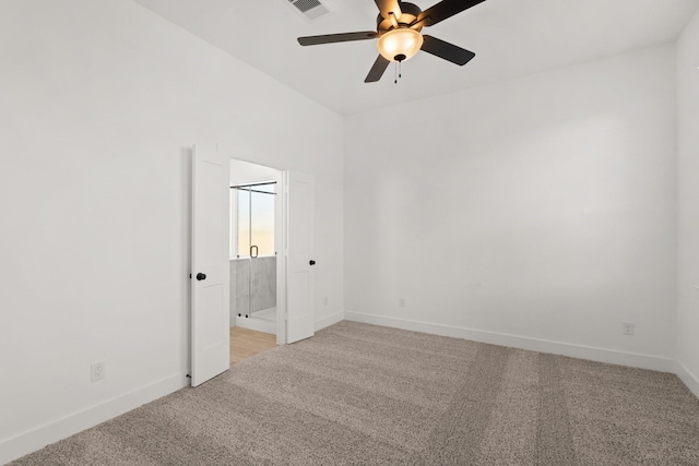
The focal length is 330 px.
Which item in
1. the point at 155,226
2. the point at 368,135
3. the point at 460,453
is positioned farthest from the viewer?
the point at 368,135

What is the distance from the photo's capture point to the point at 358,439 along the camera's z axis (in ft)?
7.14

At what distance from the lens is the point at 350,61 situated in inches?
140

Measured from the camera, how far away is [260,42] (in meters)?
3.20

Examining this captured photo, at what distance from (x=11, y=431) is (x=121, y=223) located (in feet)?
4.64

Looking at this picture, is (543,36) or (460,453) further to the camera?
(543,36)

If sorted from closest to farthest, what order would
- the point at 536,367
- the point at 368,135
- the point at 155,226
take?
the point at 155,226 < the point at 536,367 < the point at 368,135

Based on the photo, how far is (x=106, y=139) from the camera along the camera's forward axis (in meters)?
2.46

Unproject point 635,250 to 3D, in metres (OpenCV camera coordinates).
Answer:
(2.90, 0.18, 3.36)

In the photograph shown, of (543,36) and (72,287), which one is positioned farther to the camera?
(543,36)

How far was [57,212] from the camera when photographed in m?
2.21

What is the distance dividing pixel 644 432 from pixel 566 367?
44.2 inches

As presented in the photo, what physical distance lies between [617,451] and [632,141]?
2903 millimetres

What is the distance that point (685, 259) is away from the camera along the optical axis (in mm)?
3000

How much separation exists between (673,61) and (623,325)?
266cm

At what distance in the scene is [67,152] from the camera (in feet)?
7.39

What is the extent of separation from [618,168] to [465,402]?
284 cm

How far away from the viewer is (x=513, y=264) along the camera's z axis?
3961mm

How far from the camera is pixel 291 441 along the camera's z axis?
2152mm

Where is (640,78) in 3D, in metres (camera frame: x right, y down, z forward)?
(2.93, -1.56, 3.34)

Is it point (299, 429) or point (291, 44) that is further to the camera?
point (291, 44)

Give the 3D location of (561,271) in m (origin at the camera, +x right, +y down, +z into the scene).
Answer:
(2.37, 0.43, 3.70)

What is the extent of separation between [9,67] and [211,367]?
262 centimetres
